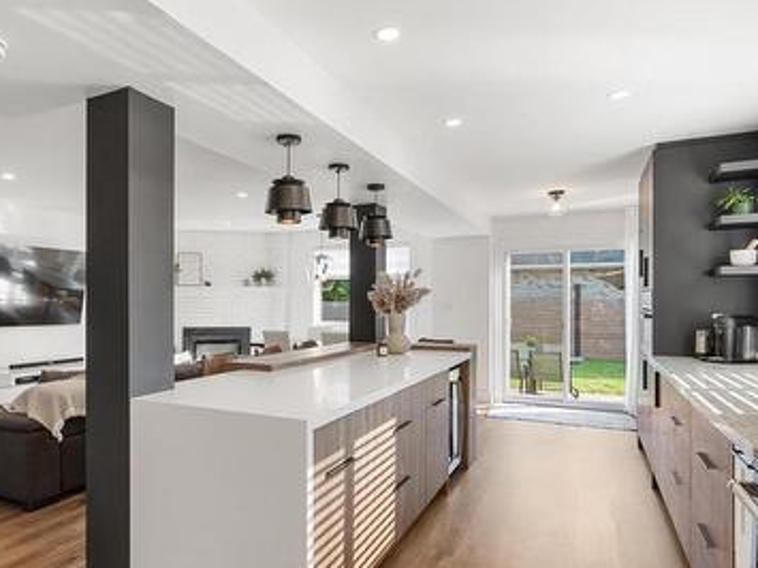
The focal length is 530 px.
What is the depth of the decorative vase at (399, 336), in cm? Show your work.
Endpoints: (394, 313), (400, 354)
True span ≈ 31.9 cm
Apparent span = √((400 − 394)² + (354 − 313)²) = 41 px
Depth = focal length × true span / apparent span = 530 × 31.9 / 41 = 412.4 cm
